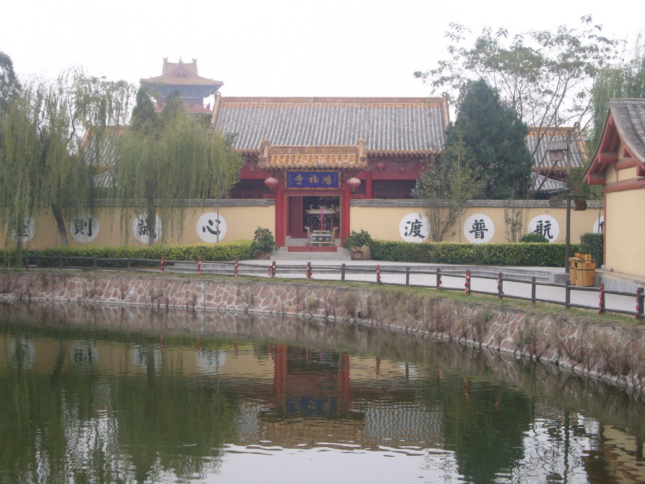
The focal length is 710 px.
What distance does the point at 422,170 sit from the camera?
27141 millimetres

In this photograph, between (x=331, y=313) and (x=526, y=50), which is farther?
(x=526, y=50)

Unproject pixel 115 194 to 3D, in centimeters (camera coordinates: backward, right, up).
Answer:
(-2119, -615, 141)

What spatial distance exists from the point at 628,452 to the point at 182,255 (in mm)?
15228

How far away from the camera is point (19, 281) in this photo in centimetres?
2022

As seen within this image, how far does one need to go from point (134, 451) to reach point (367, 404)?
11.3 feet

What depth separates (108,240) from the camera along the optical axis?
2384 cm

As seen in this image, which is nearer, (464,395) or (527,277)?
(464,395)

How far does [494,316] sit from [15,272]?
45.2ft

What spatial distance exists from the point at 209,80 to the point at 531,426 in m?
50.1

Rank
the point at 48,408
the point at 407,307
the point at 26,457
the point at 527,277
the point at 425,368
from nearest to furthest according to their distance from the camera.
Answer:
the point at 26,457 < the point at 48,408 < the point at 425,368 < the point at 407,307 < the point at 527,277

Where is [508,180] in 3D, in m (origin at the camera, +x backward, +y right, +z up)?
(-24.72, 6.45, 2.13)

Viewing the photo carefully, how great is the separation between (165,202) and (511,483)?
52.8 ft

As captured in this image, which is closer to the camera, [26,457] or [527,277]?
[26,457]

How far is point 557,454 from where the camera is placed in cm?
808

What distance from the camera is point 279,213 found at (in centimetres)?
2425

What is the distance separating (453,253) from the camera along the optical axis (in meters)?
21.9

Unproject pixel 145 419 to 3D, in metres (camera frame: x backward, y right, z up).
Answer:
(-9.36, -2.33, -2.33)

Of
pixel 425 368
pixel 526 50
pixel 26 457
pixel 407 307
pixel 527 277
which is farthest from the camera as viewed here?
pixel 526 50

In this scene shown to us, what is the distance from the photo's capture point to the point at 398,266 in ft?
66.3

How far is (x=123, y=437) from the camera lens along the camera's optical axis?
865 centimetres

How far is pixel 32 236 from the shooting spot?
23453mm

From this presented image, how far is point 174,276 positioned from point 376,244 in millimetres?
7064
